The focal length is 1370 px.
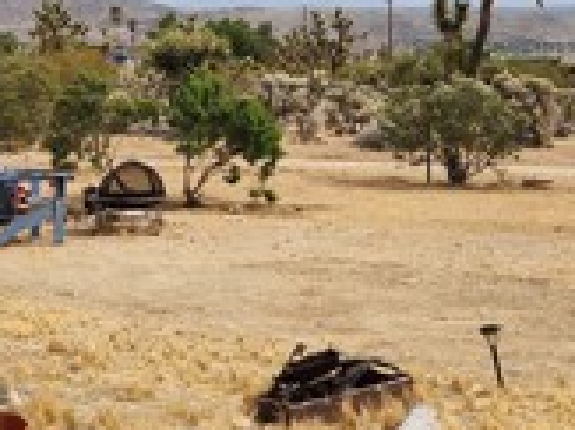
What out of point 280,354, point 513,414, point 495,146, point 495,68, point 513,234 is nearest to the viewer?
point 513,414

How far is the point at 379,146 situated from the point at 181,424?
28694 mm

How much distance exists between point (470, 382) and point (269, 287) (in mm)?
4282

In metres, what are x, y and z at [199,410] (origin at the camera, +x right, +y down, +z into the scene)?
(-0.56, 1.21, 8.65)

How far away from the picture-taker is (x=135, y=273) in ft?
47.3

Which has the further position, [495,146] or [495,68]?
[495,68]

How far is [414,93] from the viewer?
27894 millimetres

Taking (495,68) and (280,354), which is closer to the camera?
(280,354)

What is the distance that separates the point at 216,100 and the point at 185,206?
1.75m

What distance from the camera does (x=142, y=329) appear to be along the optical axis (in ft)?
37.1

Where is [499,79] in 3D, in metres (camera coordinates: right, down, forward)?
(6.55, -4.24, 42.62)

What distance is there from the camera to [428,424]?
7899mm

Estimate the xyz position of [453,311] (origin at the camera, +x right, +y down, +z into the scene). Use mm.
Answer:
(1469, 851, 12393)

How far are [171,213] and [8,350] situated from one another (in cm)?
1046

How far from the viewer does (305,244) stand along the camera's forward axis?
16.9m

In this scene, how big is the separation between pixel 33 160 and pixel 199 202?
8.25 m

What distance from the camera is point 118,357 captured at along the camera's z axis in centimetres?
1019

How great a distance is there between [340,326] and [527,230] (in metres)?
7.57

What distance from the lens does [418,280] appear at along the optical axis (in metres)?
14.1

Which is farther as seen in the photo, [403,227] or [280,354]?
[403,227]

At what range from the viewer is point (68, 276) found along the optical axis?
14127mm

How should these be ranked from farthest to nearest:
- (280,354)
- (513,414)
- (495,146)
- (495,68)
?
1. (495,68)
2. (495,146)
3. (280,354)
4. (513,414)

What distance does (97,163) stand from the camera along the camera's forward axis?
24102 mm
